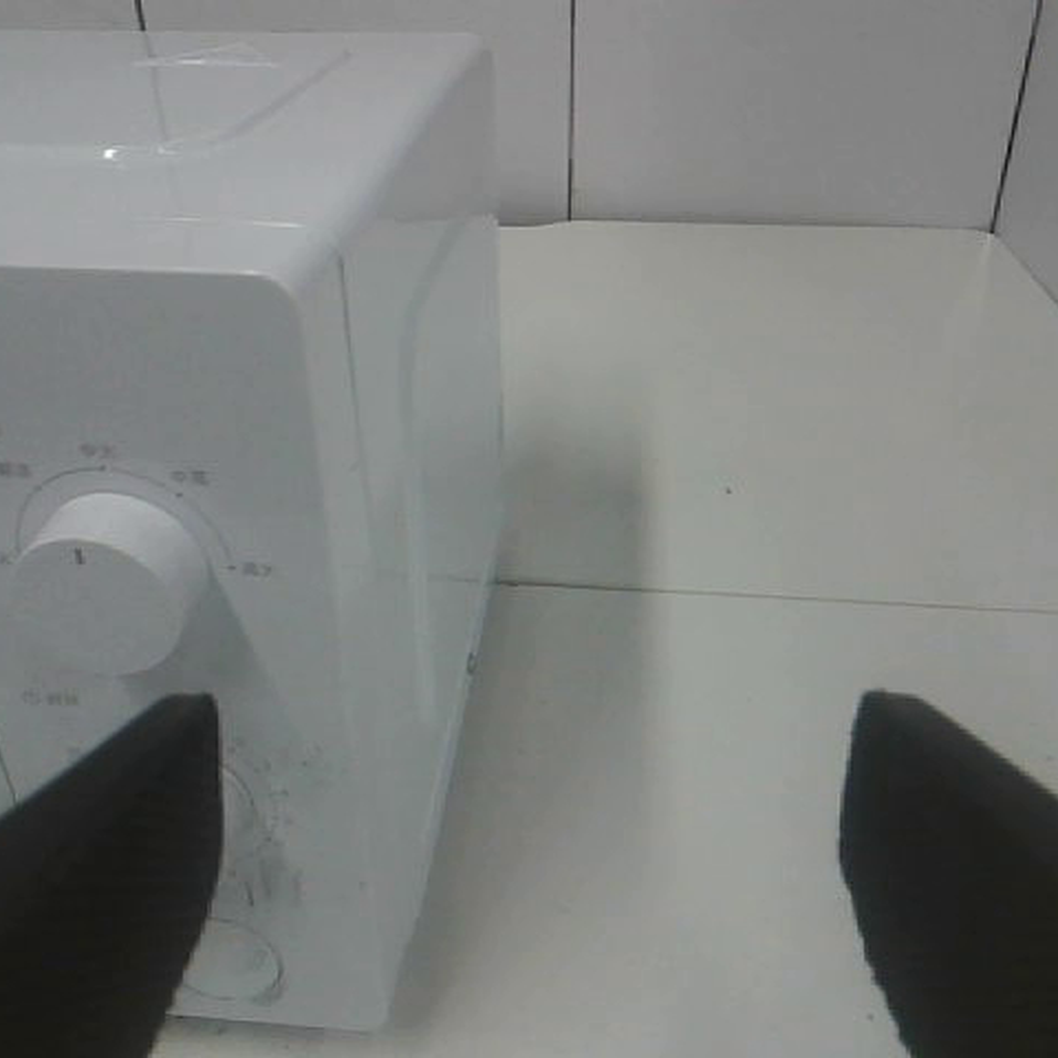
Grasp planning: width of the round button near (111, 574)? (in inches) Just the number. 1.4
depth of the microwave
(in inches) Just the number. 8.8
